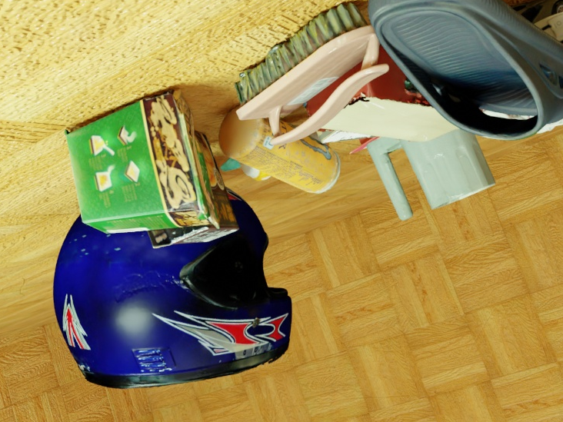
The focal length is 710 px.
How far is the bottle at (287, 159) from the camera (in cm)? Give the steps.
Edges: (226, 141), (340, 169)
Physical span ~ 14.0 cm
Span in the image = sqrt((340 - 226)**2 + (169 - 141)**2) = 117 px
Distance from the camera = focal length * physical span / span in the image = 710 * 14.0 / 117 = 85.0 cm
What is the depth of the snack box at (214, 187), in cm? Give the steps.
Edges: (196, 131), (196, 242)
Physical span ~ 11.4 cm
Span in the image = 242 - 131 = 111 px
Distance from the camera = focal length * physical span / span in the image = 710 * 11.4 / 111 = 72.9 cm
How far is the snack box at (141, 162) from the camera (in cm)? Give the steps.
Edges: (137, 100), (166, 229)
Physical span ~ 11.6 cm
Span in the image = sqrt((166 - 137)**2 + (229 - 100)**2) = 132 px
Distance from the camera = focal length * physical span / span in the image = 710 * 11.6 / 132 = 62.4 cm
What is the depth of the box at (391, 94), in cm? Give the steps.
Edges: (325, 140), (407, 78)
Physical span ~ 9.8 cm
Span in the image = sqrt((407 - 325)**2 + (140 - 78)**2) = 103 px
Distance from the camera = focal length * physical span / span in the image = 710 * 9.8 / 103 = 67.6 cm
